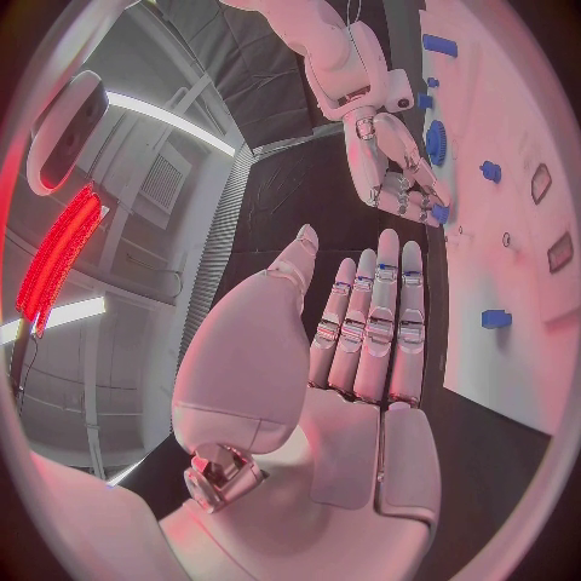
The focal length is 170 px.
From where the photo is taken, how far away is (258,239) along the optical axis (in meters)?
1.026

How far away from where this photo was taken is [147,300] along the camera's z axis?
1.218 metres

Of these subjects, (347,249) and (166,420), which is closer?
(347,249)

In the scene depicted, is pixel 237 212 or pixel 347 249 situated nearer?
pixel 347 249

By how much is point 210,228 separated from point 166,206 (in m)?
0.623

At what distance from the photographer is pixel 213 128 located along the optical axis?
1719 mm

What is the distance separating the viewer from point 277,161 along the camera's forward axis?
1.109 meters

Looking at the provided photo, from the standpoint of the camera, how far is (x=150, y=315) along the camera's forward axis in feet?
4.145

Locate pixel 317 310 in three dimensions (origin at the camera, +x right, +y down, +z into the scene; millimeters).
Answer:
(109, 65, 723)

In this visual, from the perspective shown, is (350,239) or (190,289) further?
(190,289)

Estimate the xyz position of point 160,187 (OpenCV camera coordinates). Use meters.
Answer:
(-1.381, -0.875, 1.260)

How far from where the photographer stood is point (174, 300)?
1362 mm

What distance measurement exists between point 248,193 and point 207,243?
0.540 m

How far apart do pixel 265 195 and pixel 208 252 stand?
2.152ft

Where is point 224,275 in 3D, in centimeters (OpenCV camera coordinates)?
(-49.4, -9.7, 112.7)

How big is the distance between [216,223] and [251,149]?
0.619m

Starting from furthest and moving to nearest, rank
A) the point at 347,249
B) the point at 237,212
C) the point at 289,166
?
the point at 237,212 > the point at 289,166 > the point at 347,249

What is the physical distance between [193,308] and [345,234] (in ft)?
4.188

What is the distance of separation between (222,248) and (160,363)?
1061 millimetres

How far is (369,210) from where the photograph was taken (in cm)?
68.1

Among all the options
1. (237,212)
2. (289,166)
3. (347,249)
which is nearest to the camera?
(347,249)

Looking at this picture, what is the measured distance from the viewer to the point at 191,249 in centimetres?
144.2

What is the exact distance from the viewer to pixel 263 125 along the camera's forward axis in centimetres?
100.5
